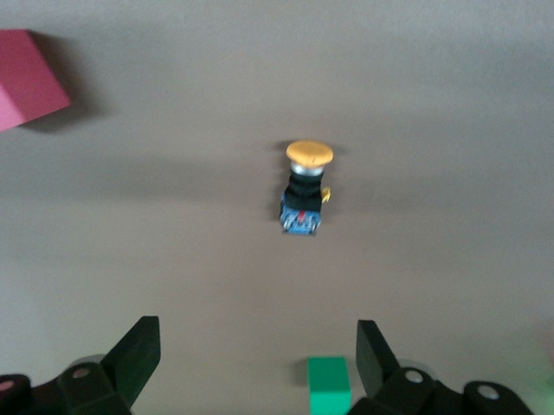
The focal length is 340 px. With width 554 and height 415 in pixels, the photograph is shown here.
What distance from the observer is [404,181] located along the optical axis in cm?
31.3

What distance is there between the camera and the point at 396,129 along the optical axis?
289 millimetres

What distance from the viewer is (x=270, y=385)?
18.44 inches

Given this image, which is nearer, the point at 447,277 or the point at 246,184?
the point at 246,184

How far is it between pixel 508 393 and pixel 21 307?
1.597 ft

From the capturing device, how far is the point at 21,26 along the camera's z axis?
25.2 centimetres

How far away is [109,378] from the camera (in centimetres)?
11.1

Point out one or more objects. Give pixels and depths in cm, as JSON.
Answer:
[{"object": "button", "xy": [303, 194], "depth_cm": 29.2}]

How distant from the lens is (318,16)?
248 millimetres

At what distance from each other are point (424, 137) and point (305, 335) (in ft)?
0.890

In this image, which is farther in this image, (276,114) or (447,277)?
(447,277)

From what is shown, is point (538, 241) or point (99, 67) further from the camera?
point (538, 241)

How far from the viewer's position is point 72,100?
27.8 centimetres

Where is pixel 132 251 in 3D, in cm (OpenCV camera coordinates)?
(-15.6, 4.3, 35.6)

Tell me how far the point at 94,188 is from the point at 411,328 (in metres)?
0.388

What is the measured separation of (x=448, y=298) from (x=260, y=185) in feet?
0.840

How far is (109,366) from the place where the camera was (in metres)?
0.114

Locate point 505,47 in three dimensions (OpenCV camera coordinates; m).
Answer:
(0.175, -0.126, 0.257)
